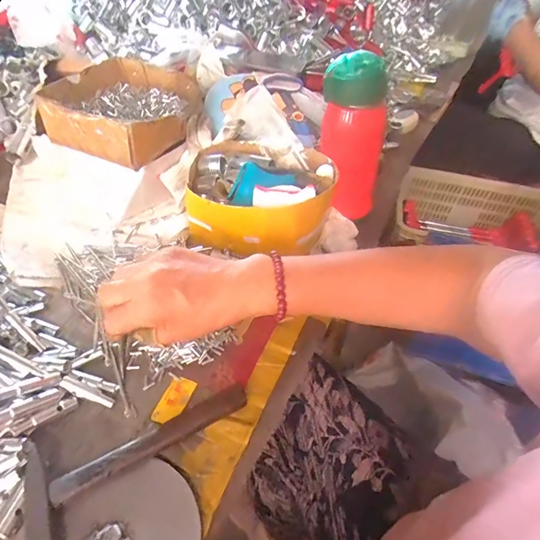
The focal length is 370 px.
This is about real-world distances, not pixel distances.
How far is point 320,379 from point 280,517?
26.6 cm

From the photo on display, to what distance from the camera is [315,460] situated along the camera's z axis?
44.5 cm

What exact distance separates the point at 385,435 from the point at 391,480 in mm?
51

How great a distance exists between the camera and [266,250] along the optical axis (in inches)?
17.21

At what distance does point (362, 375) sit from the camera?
0.902 m

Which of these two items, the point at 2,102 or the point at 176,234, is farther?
the point at 2,102

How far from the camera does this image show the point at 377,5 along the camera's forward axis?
1146mm

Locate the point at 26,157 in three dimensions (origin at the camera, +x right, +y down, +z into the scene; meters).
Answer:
(-0.398, -0.184, 0.600)

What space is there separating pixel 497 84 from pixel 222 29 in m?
0.869

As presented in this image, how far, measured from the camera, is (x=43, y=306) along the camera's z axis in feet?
1.354

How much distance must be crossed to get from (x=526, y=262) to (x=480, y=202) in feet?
3.400

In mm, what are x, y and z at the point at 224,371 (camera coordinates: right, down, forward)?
(-45, 99, 357)

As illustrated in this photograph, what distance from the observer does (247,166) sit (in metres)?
0.447

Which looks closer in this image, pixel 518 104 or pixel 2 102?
pixel 2 102

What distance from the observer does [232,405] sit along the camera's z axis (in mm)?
319

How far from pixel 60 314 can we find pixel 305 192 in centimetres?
30.9

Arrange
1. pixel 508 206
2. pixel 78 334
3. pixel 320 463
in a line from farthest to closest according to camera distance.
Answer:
pixel 508 206 → pixel 320 463 → pixel 78 334

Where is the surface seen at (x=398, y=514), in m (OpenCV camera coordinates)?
(0.145, 0.276, 0.414)

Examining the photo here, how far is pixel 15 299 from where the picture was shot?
16.37 inches

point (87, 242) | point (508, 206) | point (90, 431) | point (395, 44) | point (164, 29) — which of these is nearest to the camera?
point (90, 431)

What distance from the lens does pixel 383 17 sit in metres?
1.152

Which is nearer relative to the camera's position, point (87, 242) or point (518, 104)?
point (87, 242)

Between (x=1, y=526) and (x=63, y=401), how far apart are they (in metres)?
0.093
